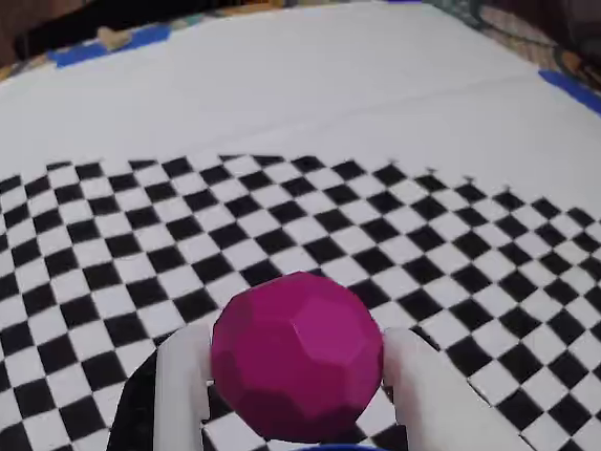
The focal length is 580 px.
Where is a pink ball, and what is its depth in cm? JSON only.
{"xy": [298, 348], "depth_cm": 11.0}
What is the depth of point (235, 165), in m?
0.384
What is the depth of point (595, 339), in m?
0.290
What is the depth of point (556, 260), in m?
0.338
